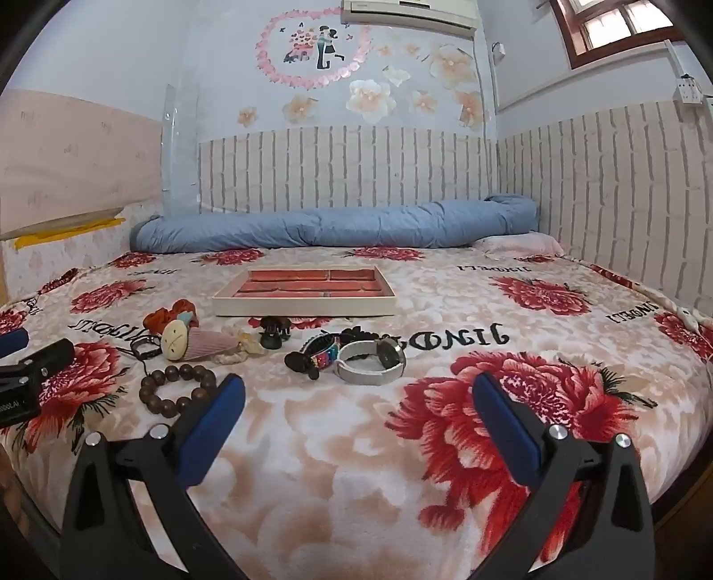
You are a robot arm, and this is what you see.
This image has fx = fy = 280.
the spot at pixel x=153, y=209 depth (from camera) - 1205 mm
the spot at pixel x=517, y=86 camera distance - 989 mm
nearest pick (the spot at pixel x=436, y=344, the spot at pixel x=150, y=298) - the spot at pixel x=436, y=344
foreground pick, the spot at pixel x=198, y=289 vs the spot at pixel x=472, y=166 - the spot at pixel x=198, y=289
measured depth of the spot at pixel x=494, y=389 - 90 mm
